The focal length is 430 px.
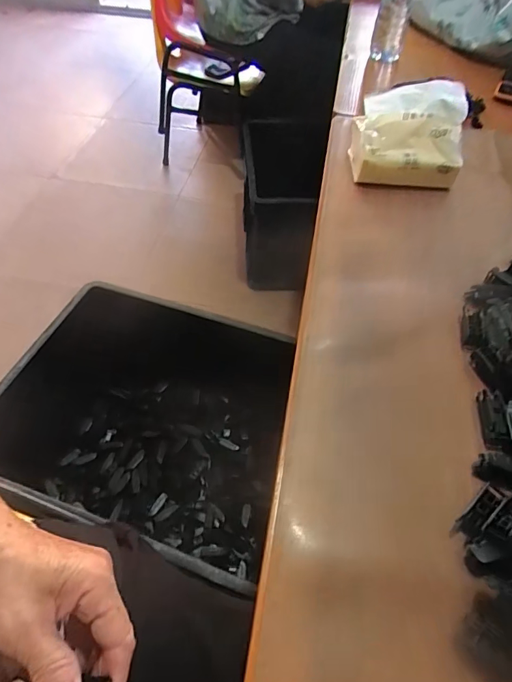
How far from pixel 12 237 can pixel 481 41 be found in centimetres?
166.3

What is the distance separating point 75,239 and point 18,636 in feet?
5.583

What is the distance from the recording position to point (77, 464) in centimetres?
93.4

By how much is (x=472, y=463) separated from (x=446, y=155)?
0.419 metres

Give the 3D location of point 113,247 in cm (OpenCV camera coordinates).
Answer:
(-56.5, -37.1, 170.6)

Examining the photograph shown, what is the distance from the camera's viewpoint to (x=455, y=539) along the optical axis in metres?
0.310

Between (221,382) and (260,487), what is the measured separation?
0.260 m

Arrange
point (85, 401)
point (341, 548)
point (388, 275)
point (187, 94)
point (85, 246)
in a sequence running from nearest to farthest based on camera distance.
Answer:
point (341, 548)
point (388, 275)
point (85, 401)
point (187, 94)
point (85, 246)

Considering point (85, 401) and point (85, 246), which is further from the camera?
point (85, 246)

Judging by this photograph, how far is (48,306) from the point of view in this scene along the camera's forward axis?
1.297 metres

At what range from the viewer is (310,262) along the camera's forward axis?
0.486 meters

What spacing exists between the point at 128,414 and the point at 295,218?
0.638 metres

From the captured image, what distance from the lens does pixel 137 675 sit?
37.1 cm

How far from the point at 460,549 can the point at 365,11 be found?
54.22 inches

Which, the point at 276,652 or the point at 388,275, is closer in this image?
the point at 276,652

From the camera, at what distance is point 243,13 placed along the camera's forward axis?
1256mm

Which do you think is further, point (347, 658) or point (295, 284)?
point (295, 284)

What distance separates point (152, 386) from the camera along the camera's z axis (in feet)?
3.399

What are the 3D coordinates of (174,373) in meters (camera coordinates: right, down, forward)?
(-0.198, 0.078, 1.040)

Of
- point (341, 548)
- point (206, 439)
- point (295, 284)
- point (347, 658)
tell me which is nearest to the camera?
point (347, 658)

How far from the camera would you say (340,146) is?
2.411ft

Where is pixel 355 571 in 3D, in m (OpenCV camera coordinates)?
(0.068, 0.157, 0.293)

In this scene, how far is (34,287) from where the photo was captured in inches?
50.80
